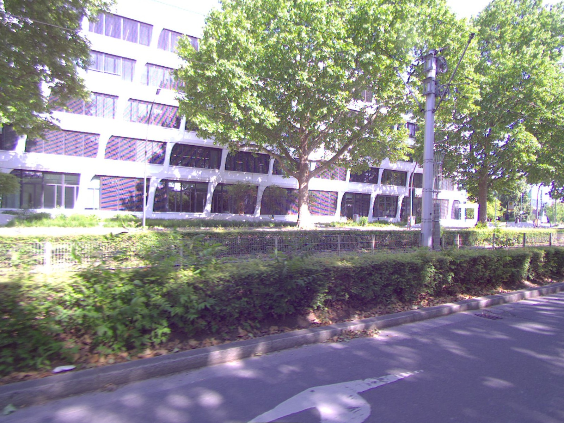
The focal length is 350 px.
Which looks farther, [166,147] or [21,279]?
[166,147]

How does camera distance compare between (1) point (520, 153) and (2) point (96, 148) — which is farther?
(1) point (520, 153)

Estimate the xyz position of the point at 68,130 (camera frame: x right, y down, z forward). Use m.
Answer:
(-18.35, -6.71, 29.45)

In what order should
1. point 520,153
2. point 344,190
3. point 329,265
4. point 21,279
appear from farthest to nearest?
point 344,190, point 520,153, point 21,279, point 329,265

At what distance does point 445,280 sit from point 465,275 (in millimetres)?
625

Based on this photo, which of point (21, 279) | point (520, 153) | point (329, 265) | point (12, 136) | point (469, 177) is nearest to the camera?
point (329, 265)

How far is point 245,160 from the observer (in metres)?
38.2

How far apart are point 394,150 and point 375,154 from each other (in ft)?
7.98

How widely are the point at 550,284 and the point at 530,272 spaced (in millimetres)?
494

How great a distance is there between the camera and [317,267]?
4.90m

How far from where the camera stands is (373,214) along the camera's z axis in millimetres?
48609

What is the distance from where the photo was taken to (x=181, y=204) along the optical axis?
136 feet

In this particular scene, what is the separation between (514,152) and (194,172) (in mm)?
30988

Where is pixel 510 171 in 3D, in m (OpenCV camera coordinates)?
(24.99, -4.20, 38.66)

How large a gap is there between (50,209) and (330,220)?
25.3m

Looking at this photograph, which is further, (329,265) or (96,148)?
(96,148)

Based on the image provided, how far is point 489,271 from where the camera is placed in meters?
7.45

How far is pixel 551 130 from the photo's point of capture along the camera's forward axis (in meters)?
34.7

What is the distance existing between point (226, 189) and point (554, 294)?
2744 cm

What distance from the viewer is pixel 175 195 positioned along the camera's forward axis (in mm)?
34308

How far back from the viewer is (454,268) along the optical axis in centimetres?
700

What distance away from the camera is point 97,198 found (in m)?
30.6

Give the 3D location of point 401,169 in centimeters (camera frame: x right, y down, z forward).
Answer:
(1754, -597, 5160)
